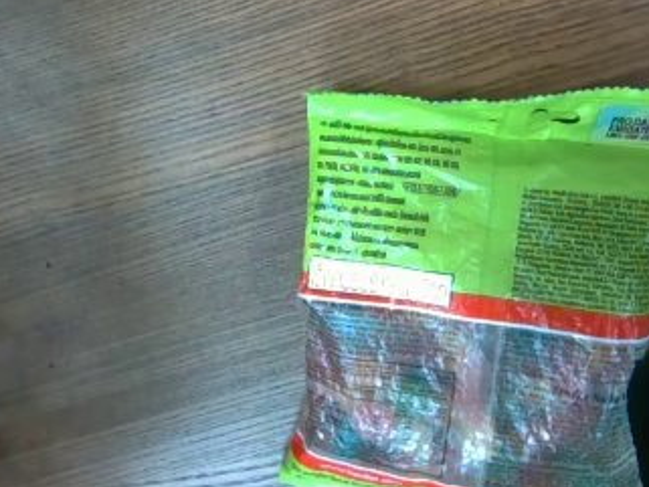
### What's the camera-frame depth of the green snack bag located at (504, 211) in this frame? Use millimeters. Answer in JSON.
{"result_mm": 220}

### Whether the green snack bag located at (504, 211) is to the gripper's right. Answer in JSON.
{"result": true}

